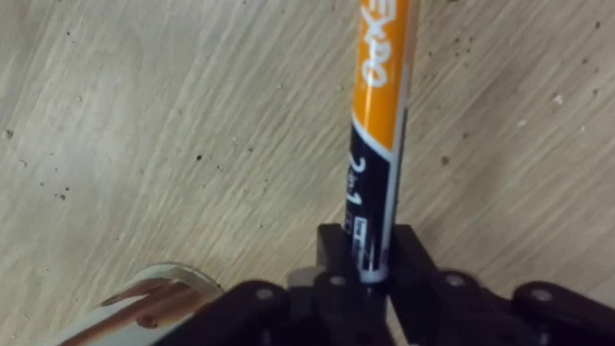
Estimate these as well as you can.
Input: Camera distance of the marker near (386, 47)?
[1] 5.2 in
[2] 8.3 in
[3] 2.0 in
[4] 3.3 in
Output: 1
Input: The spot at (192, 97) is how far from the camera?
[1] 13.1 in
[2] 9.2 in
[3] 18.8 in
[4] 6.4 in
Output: 2
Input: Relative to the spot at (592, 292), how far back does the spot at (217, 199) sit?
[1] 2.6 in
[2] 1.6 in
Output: 2
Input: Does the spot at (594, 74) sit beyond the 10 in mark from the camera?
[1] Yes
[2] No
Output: 2
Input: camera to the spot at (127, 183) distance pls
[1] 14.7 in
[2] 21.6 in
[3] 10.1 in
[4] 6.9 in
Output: 3
